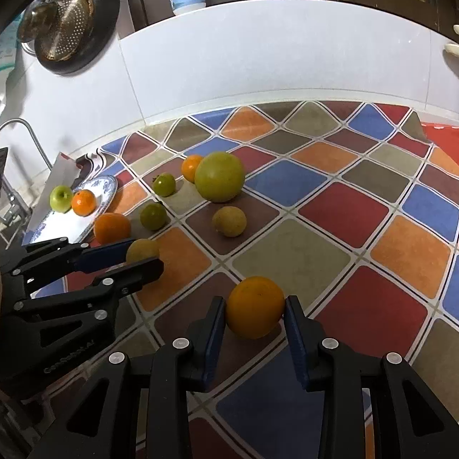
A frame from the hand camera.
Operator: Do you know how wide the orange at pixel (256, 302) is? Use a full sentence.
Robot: To fit around the orange at pixel (256, 302), the fingers should spread 29mm.
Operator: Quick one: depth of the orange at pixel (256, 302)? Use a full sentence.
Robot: The orange at pixel (256, 302) lies at roughly 106mm from the camera.
